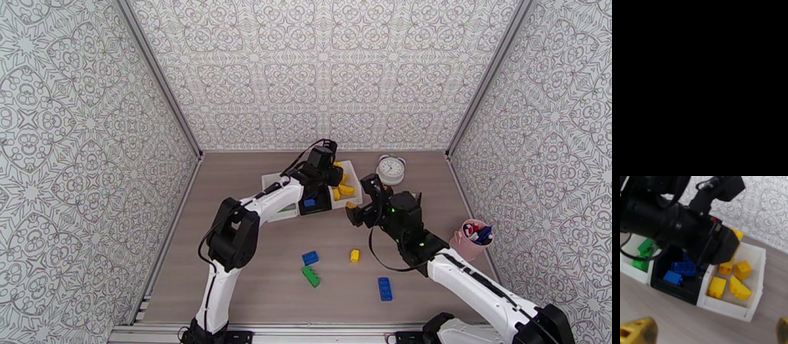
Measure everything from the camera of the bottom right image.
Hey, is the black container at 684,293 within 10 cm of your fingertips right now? no
